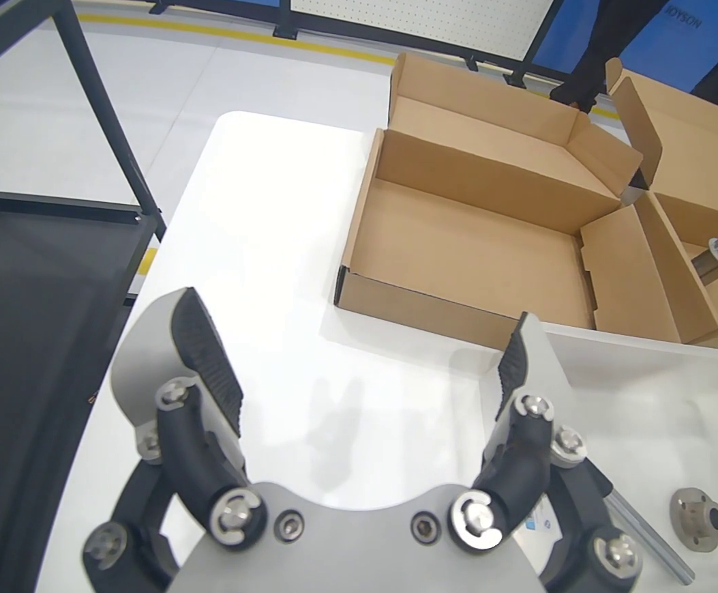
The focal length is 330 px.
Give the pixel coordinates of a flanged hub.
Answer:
[699,519]

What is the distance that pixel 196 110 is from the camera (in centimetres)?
130.5

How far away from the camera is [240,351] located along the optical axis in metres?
0.285

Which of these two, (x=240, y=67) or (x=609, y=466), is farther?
(x=240, y=67)

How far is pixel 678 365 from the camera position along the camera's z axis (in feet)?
0.954

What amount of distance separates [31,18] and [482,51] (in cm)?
217.4

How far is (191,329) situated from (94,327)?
1.630ft

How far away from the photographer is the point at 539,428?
3.10 inches

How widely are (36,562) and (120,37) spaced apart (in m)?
2.137

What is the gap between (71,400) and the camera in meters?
0.399

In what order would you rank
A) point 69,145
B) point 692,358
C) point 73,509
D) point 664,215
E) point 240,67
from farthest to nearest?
point 240,67
point 69,145
point 664,215
point 692,358
point 73,509

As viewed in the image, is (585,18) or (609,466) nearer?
(609,466)

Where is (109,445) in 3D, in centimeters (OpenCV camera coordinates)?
(-18.6, 11.1, 22.6)

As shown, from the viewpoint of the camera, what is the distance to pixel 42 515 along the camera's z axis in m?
0.326

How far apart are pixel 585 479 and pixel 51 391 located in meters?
0.571

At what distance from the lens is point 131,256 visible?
0.526m

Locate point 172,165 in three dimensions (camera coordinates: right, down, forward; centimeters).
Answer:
(-66.9, -47.2, 113.1)

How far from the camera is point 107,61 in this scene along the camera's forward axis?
4.501 ft
